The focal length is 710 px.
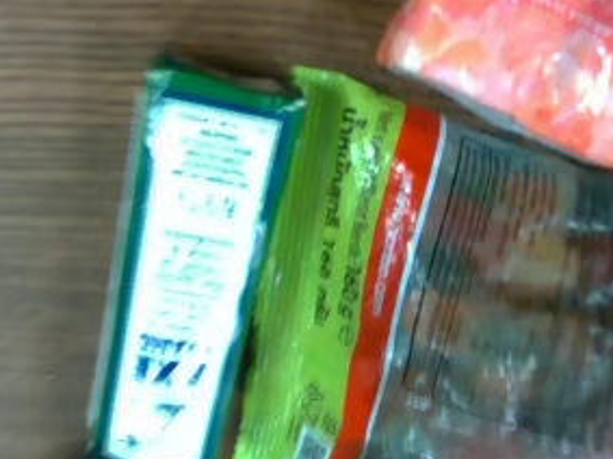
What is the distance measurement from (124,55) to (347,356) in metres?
0.085

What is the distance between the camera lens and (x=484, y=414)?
15.7 centimetres

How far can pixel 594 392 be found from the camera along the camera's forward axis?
15.4cm

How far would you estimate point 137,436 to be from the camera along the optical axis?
0.508ft

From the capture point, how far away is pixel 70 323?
0.576 feet

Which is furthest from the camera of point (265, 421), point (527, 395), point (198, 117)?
point (265, 421)

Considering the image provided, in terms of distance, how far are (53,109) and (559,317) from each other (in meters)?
0.120

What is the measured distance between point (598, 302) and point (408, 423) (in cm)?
4.8

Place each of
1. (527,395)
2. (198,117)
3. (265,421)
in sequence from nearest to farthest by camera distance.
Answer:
(198,117) → (527,395) → (265,421)

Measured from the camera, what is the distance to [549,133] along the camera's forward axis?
0.145 metres

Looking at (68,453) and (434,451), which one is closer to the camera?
(434,451)

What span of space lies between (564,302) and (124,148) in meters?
0.103

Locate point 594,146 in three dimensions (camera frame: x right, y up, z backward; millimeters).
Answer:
(57, 17, -146)

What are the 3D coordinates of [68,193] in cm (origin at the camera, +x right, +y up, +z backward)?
(-5.8, 0.9, -16.4)

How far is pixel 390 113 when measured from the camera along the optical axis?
0.505 ft

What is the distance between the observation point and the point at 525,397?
155 mm

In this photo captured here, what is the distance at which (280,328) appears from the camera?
0.172 meters

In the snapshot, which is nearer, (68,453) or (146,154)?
(146,154)

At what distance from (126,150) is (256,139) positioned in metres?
0.041

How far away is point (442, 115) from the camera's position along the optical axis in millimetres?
158

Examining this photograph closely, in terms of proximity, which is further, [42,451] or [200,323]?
[42,451]

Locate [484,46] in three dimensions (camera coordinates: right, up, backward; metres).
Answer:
(0.033, 0.035, -0.137)

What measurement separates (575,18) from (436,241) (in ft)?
0.165
